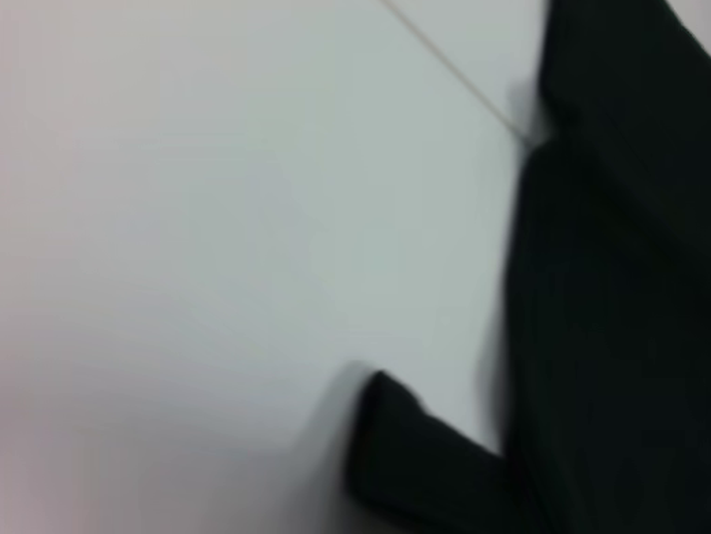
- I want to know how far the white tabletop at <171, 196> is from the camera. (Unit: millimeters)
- 263 millimeters.
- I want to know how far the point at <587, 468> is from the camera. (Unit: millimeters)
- 360 millimeters.
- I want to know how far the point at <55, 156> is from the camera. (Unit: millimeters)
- 239 millimeters.
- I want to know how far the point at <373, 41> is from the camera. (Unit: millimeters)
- 361 millimeters.
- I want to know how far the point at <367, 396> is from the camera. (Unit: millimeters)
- 294 millimeters.
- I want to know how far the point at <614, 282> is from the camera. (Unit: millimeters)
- 429 millimeters.
